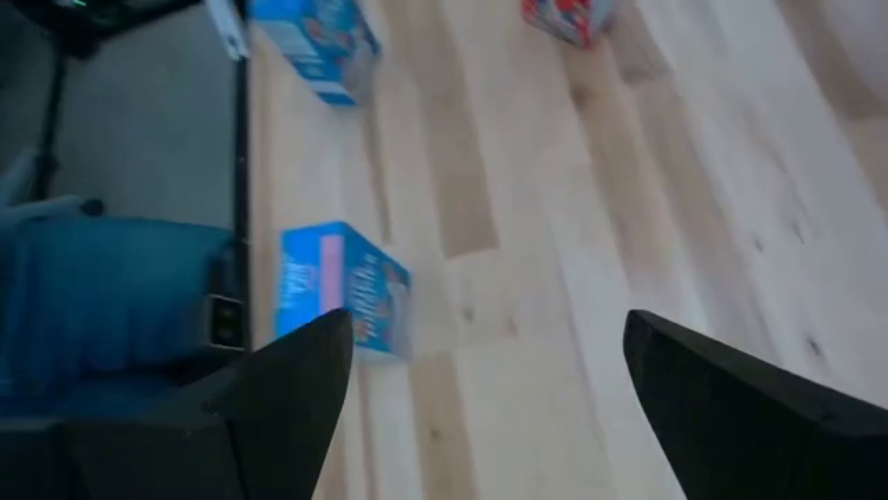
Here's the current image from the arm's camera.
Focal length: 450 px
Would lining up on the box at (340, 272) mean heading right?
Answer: no
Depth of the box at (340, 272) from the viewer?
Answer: 10.4 inches
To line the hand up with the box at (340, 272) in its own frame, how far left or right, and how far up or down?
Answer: left 2.9 inches, down 1.9 inches
